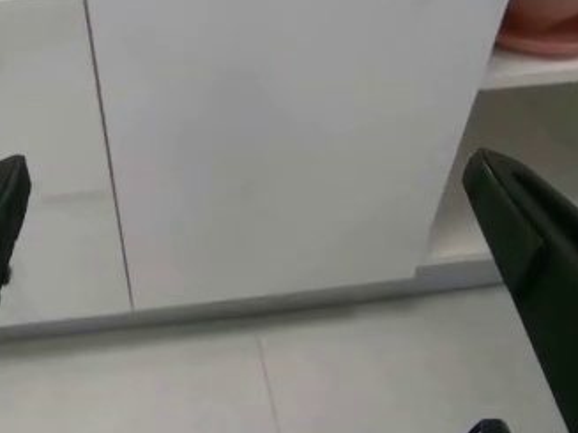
Operator: If you stretched a string from the spot at pixel x=258, y=396 straight to the spot at pixel x=68, y=140, how long would it be?
Robot: 43.1 centimeters
Operator: Pick the farther one: the spot at pixel x=68, y=140 or the spot at pixel x=501, y=126.
Robot: the spot at pixel x=501, y=126
Operator: nearer the camera? the spot at pixel x=258, y=396 or the spot at pixel x=324, y=124
Robot: the spot at pixel x=324, y=124
Operator: From the spot at pixel x=501, y=126, how far is the spot at pixel x=311, y=20?
Robot: 64.0 centimeters
Operator: which is nearer, the spot at pixel x=311, y=20 or the spot at pixel x=68, y=313
Robot: the spot at pixel x=311, y=20
